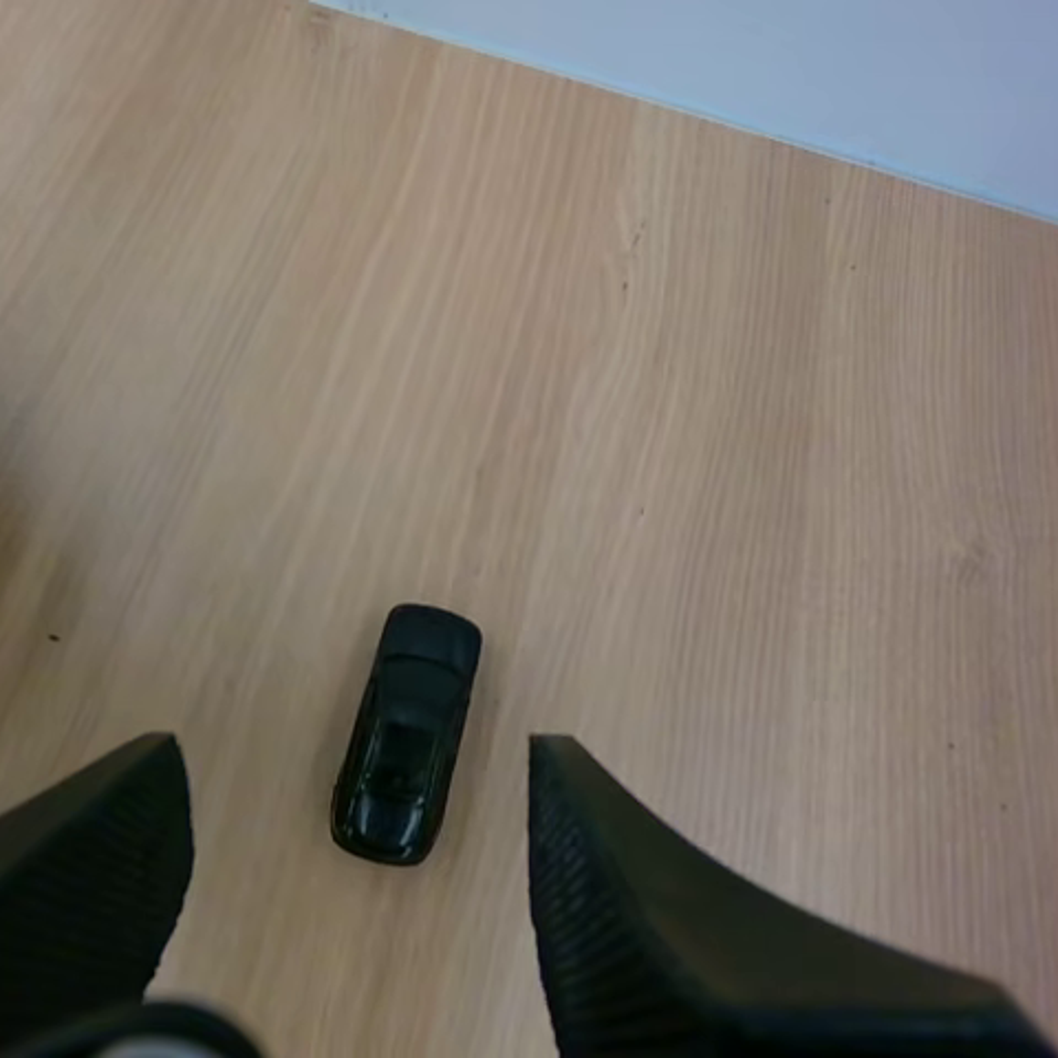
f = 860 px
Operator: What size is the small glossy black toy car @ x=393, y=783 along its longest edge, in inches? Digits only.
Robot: 2.6
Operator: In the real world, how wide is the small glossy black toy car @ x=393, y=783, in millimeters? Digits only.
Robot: 26
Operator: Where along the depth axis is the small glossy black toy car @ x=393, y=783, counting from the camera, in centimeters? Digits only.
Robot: 20.8
